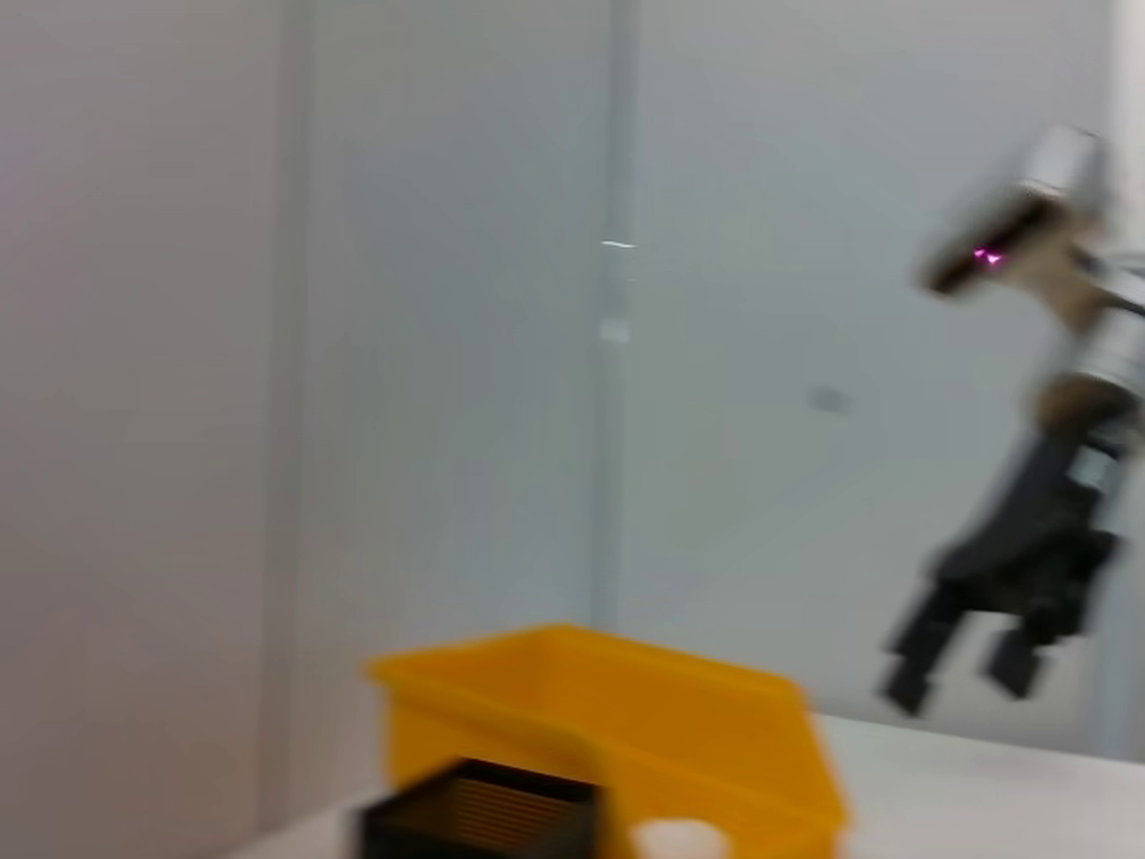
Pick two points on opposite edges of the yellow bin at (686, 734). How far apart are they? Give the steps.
Physical span ~ 23.1 cm
Edges: (393, 694), (841, 803)
Span in pixels = sqrt((841 - 393)**2 + (803 - 694)**2) = 461 px
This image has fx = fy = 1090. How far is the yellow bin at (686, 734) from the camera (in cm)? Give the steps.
Distance = focal length * physical span / span in pixels = 1090 * 23.1 / 461 = 54.6 cm
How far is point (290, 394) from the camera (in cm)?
67.2
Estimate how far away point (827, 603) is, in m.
0.928
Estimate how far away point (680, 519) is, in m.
0.989
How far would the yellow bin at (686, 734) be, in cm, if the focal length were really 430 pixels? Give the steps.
Distance = focal length * physical span / span in pixels = 430 * 23.1 / 461 = 21.5 cm
